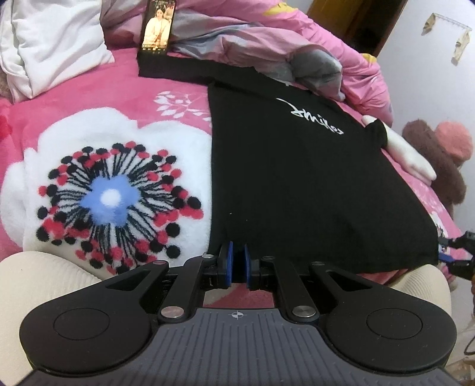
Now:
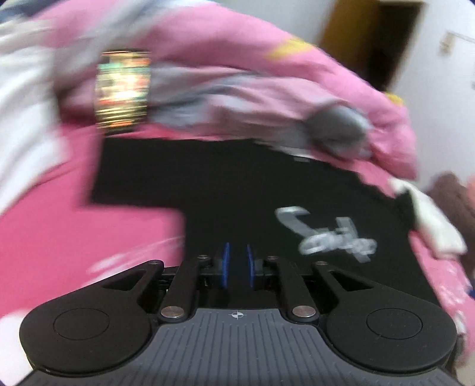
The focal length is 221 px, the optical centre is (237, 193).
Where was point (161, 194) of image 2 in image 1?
[195, 76]
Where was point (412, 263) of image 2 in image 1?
[381, 159]
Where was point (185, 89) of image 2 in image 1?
[203, 29]
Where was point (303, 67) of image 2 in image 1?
[290, 23]
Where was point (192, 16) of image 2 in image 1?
out of view
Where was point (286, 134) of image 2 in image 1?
[275, 68]
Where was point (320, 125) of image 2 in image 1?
[302, 63]
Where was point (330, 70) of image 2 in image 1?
[310, 27]
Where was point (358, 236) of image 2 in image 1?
[332, 127]
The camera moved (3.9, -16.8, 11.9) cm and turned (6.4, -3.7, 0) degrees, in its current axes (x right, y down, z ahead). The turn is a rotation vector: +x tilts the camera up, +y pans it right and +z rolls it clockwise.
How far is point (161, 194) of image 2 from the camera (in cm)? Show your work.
In image 1: (195, 76)
Lens distortion: too large to triangulate
Estimated depth ~ 25.4 cm
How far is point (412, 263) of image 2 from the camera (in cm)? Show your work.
In image 1: (381, 159)
Lens distortion: too large to triangulate
Estimated depth ~ 30.9 cm
